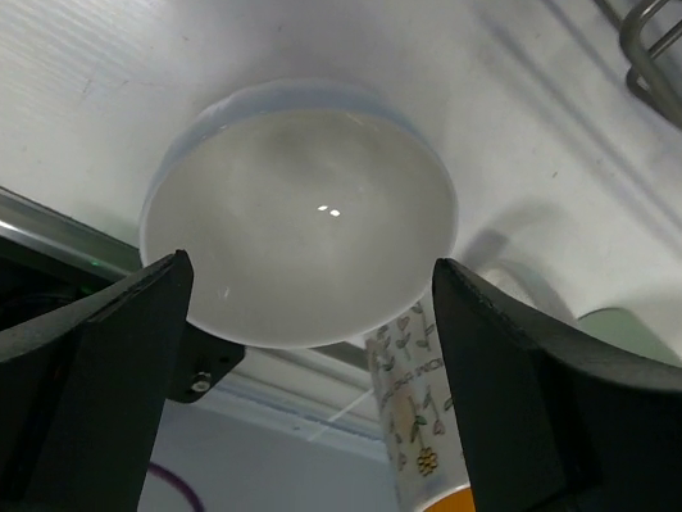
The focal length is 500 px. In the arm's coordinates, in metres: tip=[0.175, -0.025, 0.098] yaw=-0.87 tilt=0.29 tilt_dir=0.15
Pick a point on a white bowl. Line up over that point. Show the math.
White bowl: at (310, 209)
Where the gripper would land: (288, 133)
Offset right in the image: about 0.008 m
Offset up in the image: about -0.041 m
Image right, in the arm's axes = (cos(yaw), sin(yaw)) = (cos(-0.87), sin(-0.87)) = (0.645, -0.764)
Image up, in the arm's axes = (-sin(yaw), cos(yaw)) = (0.764, 0.645)
Move = offset right * image right + offset up * image up = 0.008 * (0.645, -0.764) + (-0.041) * (0.764, 0.645) = (-0.026, -0.033) m
Goal = tip + move = (0.175, -0.025) + (-0.026, -0.033) = (0.149, -0.058) m
Length of the move = sqrt((-0.026)^2 + (-0.033)^2) = 0.042 m
Lined up already (within 0.02 m)? 0.042 >= 0.02, so no
